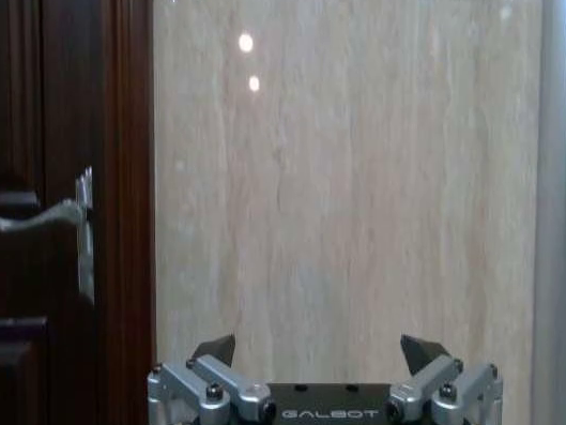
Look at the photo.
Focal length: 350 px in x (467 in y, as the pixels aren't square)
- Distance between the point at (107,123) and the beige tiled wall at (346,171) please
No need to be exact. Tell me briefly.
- Just about 0.28 m.
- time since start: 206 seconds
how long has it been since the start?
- 206 seconds
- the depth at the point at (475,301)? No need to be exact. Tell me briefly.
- Maybe 0.45 m.
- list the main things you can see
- wooden door, metal handle, beige wall, robot gripper
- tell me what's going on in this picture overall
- a robot gripper with two open grey fingers sticks up from the bottom of the view, facing a shiny beige wall with streaky markings. on the left there's a dark brown wooden door with a silver handle. the gripper isn't holding anything.
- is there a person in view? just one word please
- no
